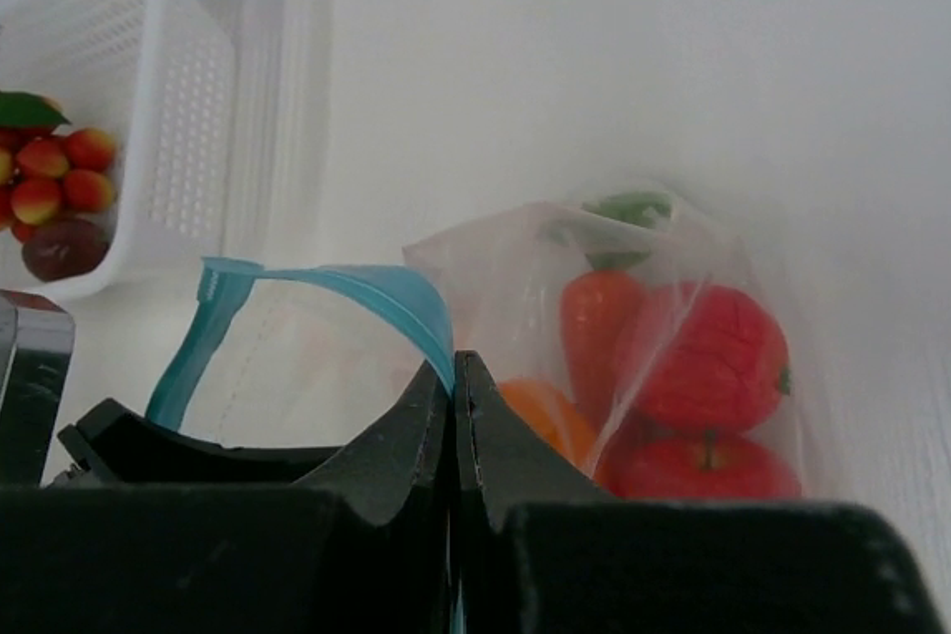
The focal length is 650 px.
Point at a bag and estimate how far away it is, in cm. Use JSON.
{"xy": [614, 316], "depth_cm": 31.6}
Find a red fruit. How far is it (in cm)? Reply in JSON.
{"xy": [726, 468], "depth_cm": 27.1}
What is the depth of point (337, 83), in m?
0.47
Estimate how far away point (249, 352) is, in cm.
45.5
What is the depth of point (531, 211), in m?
0.37
